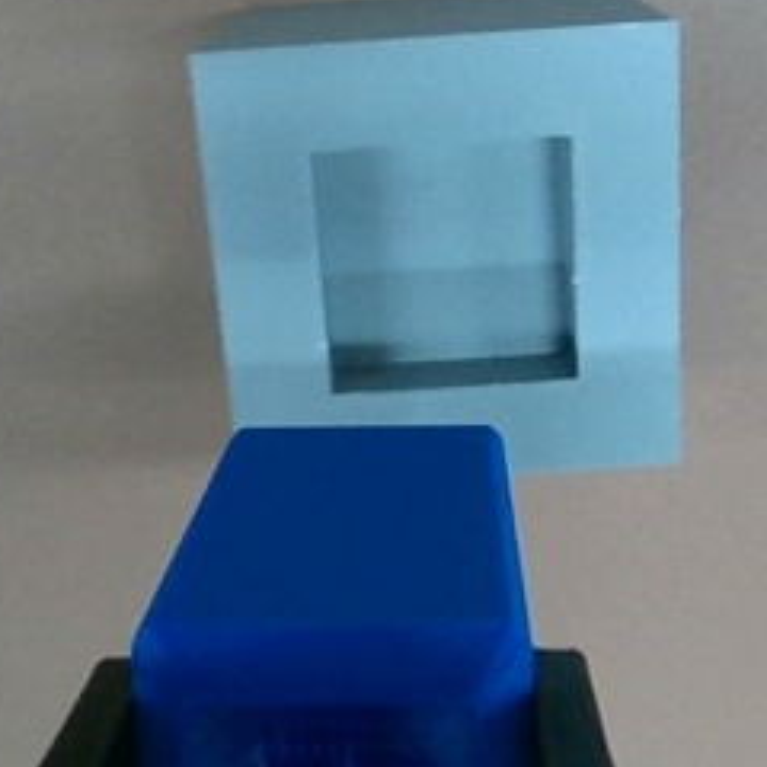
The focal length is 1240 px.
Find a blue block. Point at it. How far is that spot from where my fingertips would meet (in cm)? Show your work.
Where the fingertips would meet: pixel (349, 684), depth ≈ 15.5 cm
Blue block: pixel (330, 723), depth ≈ 13.5 cm
Forward = object depth − fingertip depth = 13.5 − 15.5 = -2.0 cm
Right of the fingertips ≈ -0.1 cm
Down from the fingertips ≈ -0.2 cm
Distance = √(forward² + right² + down²) = √((-2.0)² + (-0.1)² + (-0.2)²) = 2.0 cm
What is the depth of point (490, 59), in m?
0.22
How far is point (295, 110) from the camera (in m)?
0.23
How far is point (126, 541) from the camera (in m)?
0.34
